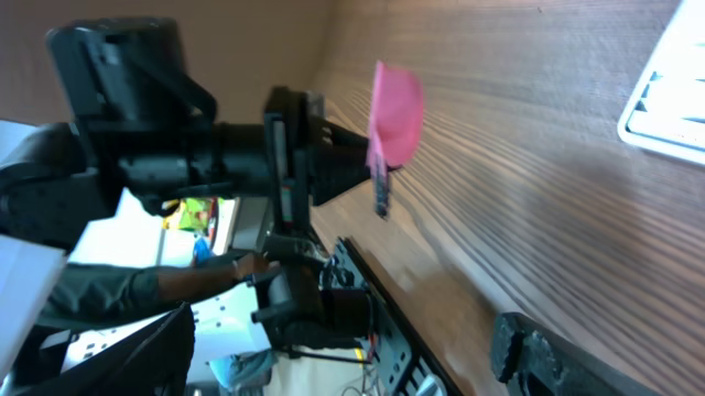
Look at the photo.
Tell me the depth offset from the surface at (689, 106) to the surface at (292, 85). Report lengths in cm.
~63.5 centimeters
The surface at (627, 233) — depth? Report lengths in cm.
~24.1 centimeters
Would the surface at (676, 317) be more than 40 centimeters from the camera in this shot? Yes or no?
No
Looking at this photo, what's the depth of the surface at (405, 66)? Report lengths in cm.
~50.9 centimeters
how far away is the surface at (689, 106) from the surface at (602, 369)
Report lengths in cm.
~22.6 centimeters
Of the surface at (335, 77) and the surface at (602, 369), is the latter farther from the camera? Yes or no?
No
